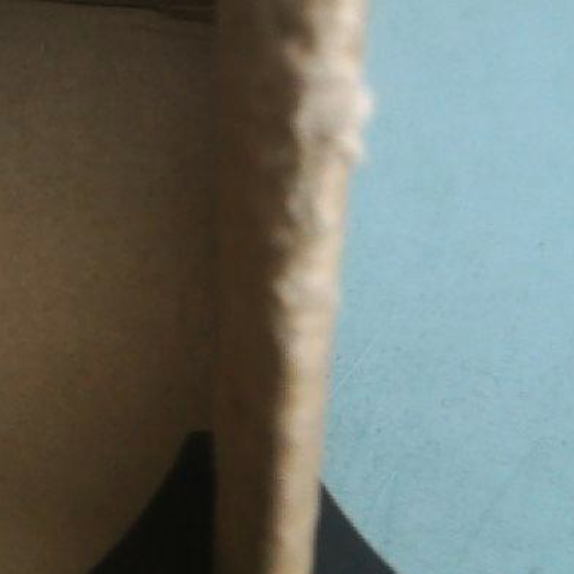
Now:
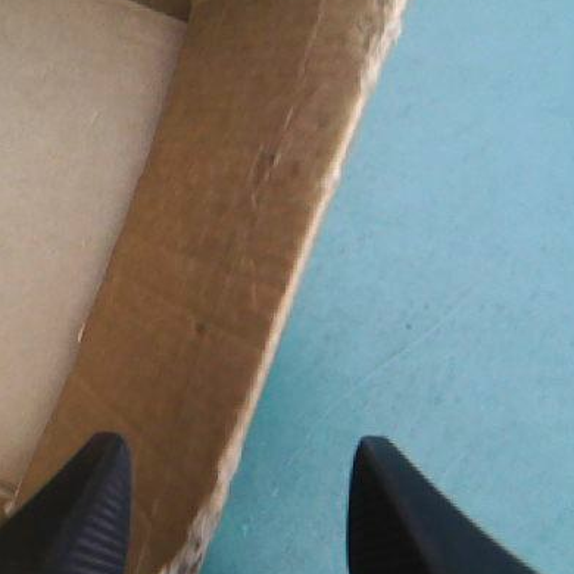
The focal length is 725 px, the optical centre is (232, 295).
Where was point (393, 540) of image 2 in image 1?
on the gripper
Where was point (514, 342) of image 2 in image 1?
[417, 374]
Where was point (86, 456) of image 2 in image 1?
on the gripper
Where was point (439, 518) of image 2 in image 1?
on the gripper
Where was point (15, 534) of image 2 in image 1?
on the gripper
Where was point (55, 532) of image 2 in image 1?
on the gripper
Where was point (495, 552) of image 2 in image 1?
on the gripper
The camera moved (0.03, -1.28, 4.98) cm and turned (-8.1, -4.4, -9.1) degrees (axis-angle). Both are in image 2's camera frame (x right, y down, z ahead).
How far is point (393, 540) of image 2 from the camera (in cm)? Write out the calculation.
Same point in image 1: it moves with the camera, so can't triangulate
Depth: about 9.4 cm
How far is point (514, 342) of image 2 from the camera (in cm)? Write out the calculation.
Same point in image 1: (417, 374)
Lens distortion: small
Without the rotation = (417, 374) rotated by (8.1, 4.4, 9.1) degrees = (469, 305)
Shift in x = 469 - 514 = -45 px
Pixels from centre = 469 - 232 = 237 px
Depth = (focal length * move right - pixels from centre * move ahead) / shift = (725 * 0.03 - 237 * 4.98) / (-45) = (21.75 - 1180.26) / (-45) = -1158.51 / (-45) = 25.7 cm
